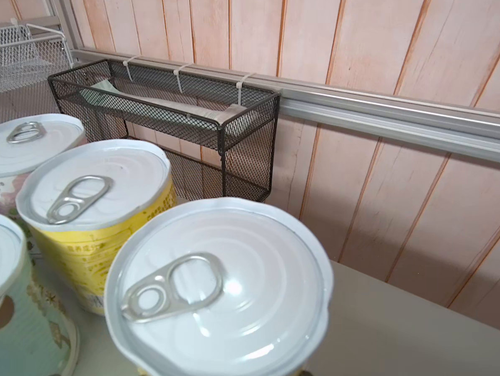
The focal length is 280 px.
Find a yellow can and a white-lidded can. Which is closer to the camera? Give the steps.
Yellow can: pixel (91, 197), depth ≈ 13.1 cm
White-lidded can: pixel (219, 285), depth ≈ 7.5 cm
Compare the depths: 7.5 < 13.1
Closer: white-lidded can
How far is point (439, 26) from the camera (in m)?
0.26
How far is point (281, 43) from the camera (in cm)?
34.3
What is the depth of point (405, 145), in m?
0.32
